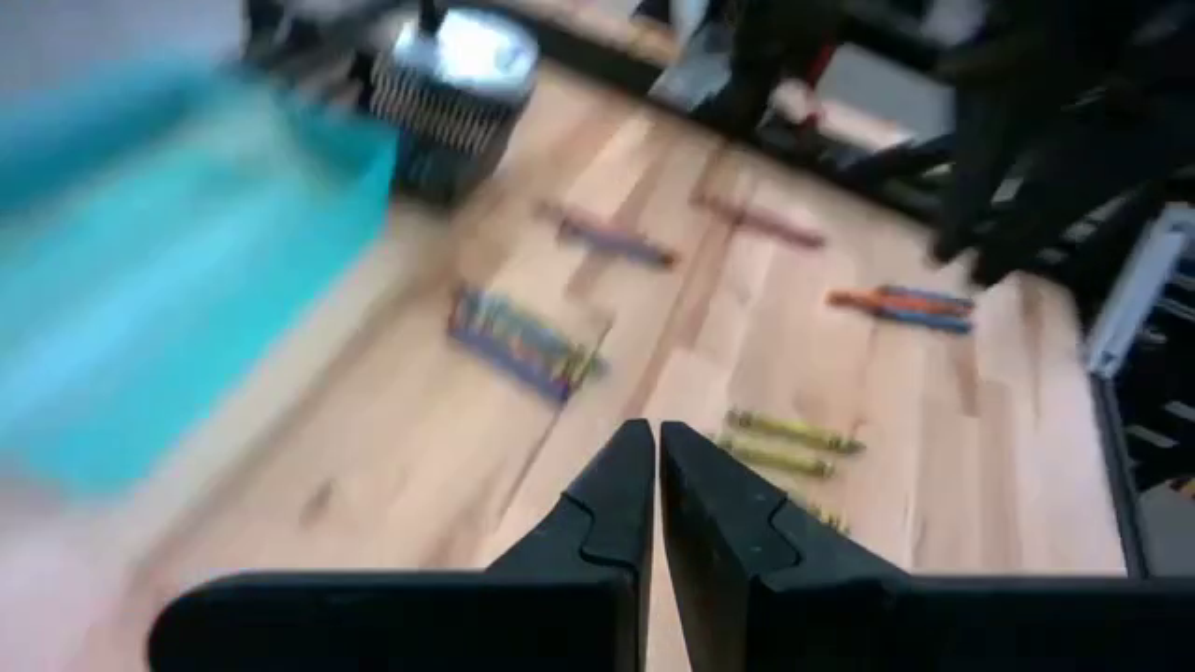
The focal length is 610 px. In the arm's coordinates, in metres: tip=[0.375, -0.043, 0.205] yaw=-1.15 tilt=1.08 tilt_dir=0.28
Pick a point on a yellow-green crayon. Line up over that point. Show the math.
Yellow-green crayon: at (790, 430)
Spot straight below the gripper: below the image
Gap right in the image ≈ 0.166 m
Gap up in the image ≈ 0.153 m
Image right, in the arm's axes = (cos(yaw), sin(yaw)) = (cos(-1.15), sin(-1.15)) = (0.408, -0.913)
Image up, in the arm's axes = (-sin(yaw), cos(yaw)) = (0.913, 0.408)
Move = gap right × image right + gap up × image up = 0.166 × (0.408, -0.913) + 0.153 × (0.913, 0.408) = (0.207, -0.089) m
New position = tip + move = (0.375, -0.043) + (0.207, -0.089) = (0.582, -0.132) m
Length of the move = √(0.207² + (-0.089)²) = 0.225 m
Lined up already (within 0.02 m)? 0.225 ≥ 0.02, so no
